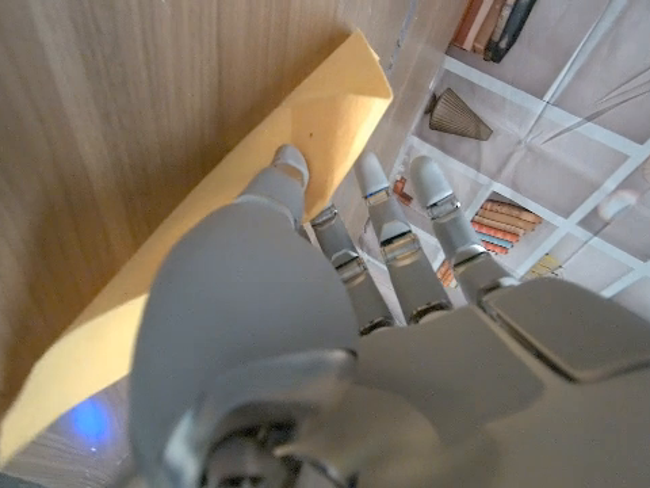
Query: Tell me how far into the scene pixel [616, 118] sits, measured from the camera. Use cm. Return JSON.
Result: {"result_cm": 48.5}
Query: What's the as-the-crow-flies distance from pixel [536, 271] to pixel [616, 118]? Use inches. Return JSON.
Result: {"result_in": 12.1}
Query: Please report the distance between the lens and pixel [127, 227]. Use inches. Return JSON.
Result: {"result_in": 6.9}
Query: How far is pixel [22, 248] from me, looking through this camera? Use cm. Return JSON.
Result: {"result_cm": 13.3}
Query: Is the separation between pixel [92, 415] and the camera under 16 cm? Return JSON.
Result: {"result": false}
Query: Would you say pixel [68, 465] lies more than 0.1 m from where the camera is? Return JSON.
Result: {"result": true}
